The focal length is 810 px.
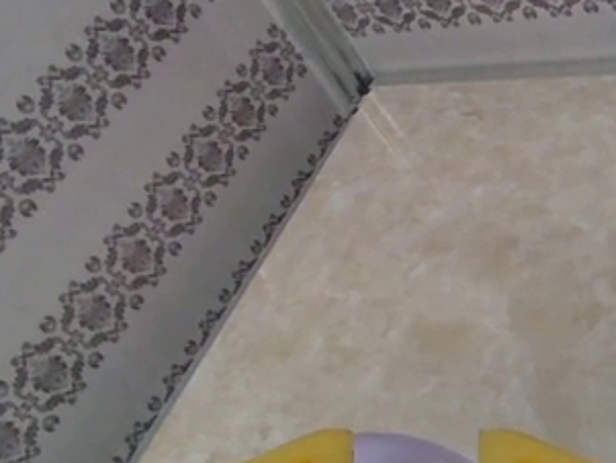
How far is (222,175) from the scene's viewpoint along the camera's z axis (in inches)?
31.65

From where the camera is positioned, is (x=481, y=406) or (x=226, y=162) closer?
(x=481, y=406)

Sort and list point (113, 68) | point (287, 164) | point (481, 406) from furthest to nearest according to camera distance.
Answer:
point (287, 164)
point (113, 68)
point (481, 406)

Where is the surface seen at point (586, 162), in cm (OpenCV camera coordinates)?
(21.7, -5.3, 60.7)

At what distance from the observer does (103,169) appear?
71.5 cm

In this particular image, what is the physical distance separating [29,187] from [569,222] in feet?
1.39

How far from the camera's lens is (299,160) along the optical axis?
0.88m

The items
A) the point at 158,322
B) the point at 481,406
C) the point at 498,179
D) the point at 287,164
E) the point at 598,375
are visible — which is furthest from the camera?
the point at 287,164

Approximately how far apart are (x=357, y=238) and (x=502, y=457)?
2.036 feet

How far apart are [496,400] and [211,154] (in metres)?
0.39

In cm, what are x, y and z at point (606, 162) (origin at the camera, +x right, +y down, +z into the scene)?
(22.9, -5.2, 59.4)

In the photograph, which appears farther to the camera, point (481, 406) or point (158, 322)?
point (158, 322)

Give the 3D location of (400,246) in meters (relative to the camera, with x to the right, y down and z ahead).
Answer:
(0.077, 0.012, 0.664)

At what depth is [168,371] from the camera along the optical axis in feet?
2.56

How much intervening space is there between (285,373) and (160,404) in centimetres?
18.0

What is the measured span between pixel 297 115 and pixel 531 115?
0.918ft

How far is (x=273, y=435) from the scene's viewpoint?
613 millimetres

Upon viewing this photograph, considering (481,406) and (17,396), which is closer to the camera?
(481,406)

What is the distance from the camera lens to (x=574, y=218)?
1.898 feet

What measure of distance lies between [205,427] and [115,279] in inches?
6.28

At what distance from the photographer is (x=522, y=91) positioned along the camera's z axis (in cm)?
70.4

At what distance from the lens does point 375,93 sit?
0.83 m

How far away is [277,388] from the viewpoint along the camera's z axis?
0.64 meters
